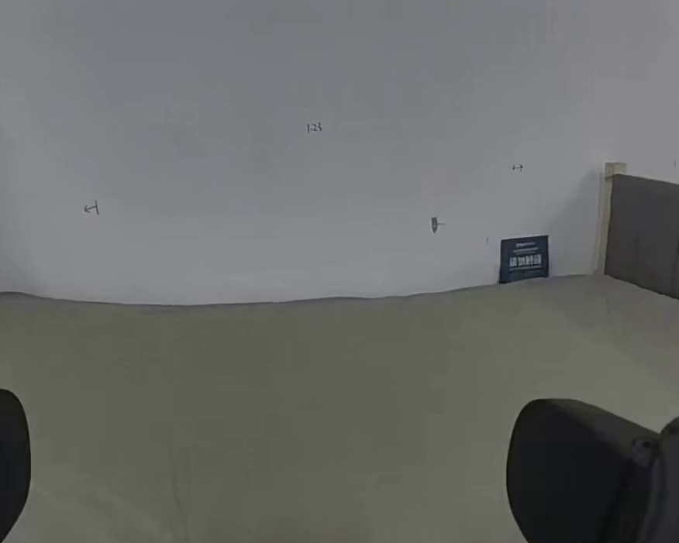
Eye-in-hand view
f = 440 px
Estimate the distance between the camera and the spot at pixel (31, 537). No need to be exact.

38 cm

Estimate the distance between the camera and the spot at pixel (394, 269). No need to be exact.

126 cm

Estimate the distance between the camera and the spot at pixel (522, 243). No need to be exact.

130 cm

